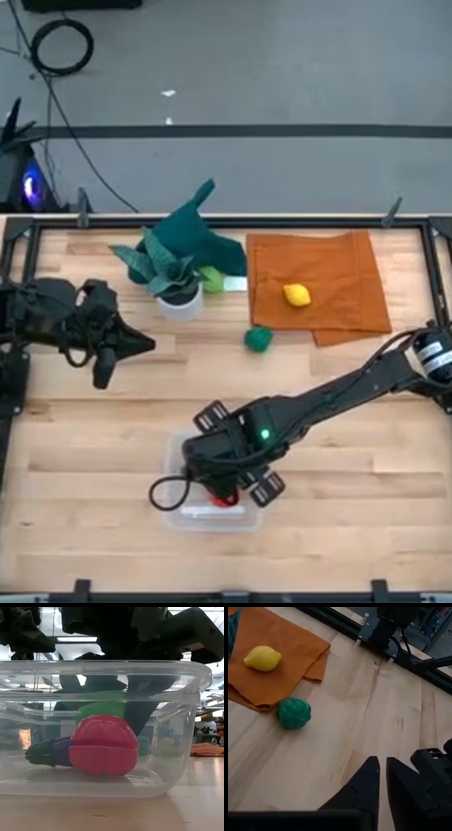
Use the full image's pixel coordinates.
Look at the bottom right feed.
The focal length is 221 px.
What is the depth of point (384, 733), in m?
0.442
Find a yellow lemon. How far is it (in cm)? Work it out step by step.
Position in the image: (263, 657)
Edges: (258, 670), (266, 646)
Size in the image = √((266 − 258)² + (670 − 646)²) = 25 px
Real size ≈ 4.5 cm
Distance = focal length × real size / size in the image = 221 × 4.5 / 25 = 39.8 cm
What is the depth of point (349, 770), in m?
0.353
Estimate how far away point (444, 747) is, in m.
0.290
